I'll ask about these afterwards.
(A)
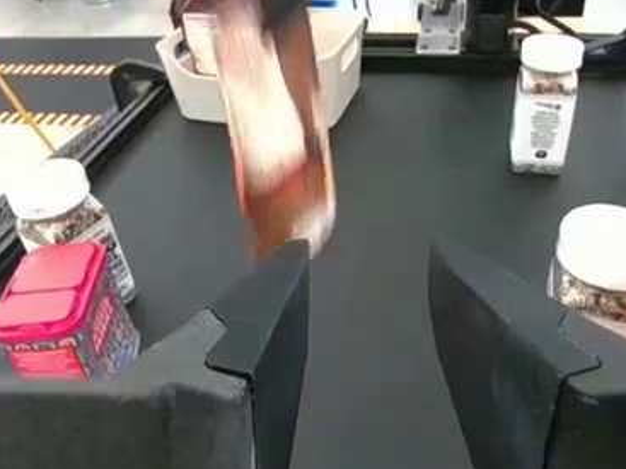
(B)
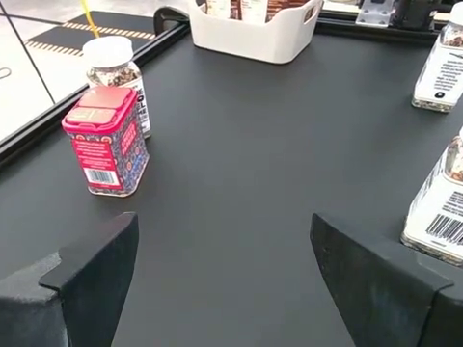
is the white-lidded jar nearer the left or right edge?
left

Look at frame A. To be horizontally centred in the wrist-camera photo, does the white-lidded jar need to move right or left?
left

